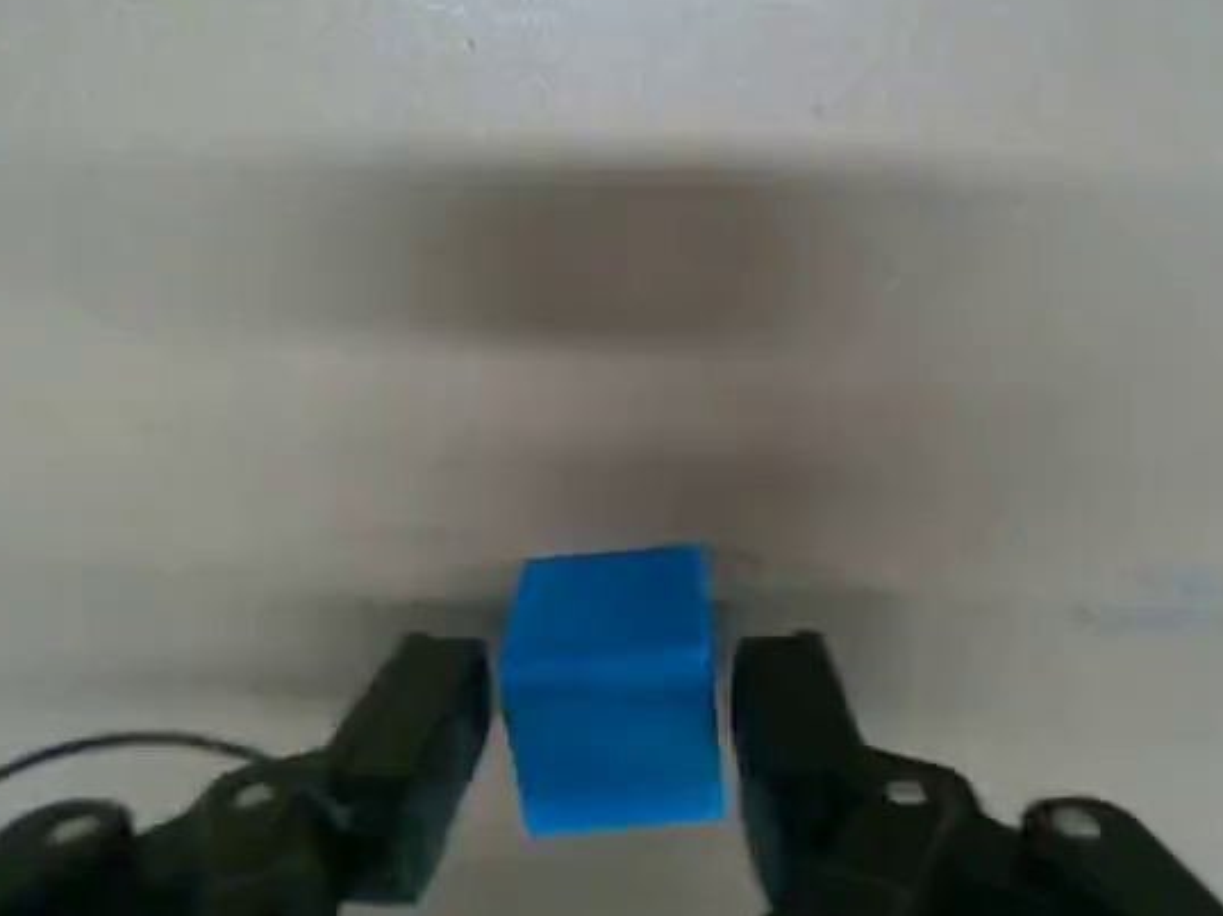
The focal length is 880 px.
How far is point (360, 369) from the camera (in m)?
0.157
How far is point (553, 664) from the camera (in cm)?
13.4
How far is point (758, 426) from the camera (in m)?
0.161
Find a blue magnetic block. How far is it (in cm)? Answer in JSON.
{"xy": [610, 692], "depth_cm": 13.4}
